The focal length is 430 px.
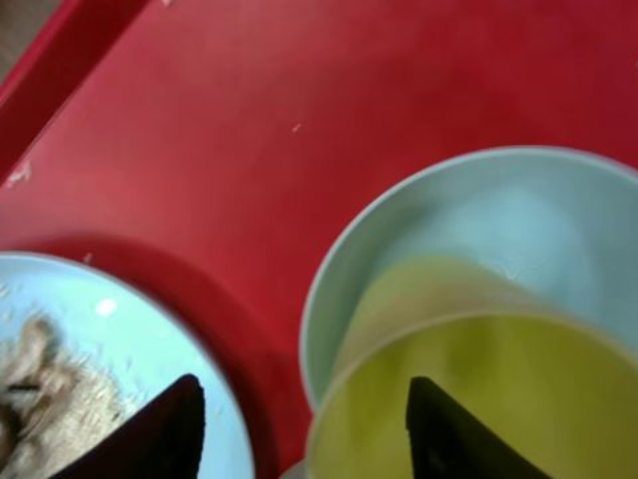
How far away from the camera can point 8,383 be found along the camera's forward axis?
19.1cm

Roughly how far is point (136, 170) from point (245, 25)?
7.3 cm

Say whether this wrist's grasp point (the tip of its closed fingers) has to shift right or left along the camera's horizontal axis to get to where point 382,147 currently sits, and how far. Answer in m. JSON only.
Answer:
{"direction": "right", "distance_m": 0.028}

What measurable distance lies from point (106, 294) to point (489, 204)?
0.531 feet

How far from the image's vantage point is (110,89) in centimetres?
17.0

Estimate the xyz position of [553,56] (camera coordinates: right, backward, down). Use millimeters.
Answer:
(84, -155, -65)

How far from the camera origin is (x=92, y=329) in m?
0.188

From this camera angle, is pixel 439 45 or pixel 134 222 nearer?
pixel 439 45

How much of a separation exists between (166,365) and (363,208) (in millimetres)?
110

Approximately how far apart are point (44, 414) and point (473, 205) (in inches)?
8.16

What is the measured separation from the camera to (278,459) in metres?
0.200

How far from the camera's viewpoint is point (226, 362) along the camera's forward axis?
0.191 meters

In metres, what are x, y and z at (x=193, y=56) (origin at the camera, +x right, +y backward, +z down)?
(-0.049, -0.165, -0.071)

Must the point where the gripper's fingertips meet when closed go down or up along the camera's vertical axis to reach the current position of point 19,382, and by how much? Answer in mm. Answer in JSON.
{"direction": "down", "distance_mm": 31}

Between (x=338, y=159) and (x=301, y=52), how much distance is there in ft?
0.138

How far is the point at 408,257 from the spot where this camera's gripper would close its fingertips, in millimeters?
92

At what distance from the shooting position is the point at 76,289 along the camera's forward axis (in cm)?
18.4

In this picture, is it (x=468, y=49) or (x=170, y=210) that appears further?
(x=170, y=210)

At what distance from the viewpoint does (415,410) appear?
89mm

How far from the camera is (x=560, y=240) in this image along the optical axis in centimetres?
16.6

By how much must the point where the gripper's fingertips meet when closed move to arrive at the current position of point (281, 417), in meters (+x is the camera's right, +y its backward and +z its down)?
(-0.014, -0.100, 0.046)

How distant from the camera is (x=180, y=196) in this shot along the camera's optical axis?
17.7 centimetres

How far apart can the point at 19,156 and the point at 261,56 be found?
0.369ft

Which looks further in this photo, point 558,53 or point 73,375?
point 73,375

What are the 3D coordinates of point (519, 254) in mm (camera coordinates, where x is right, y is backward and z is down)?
(78, -169, 6)
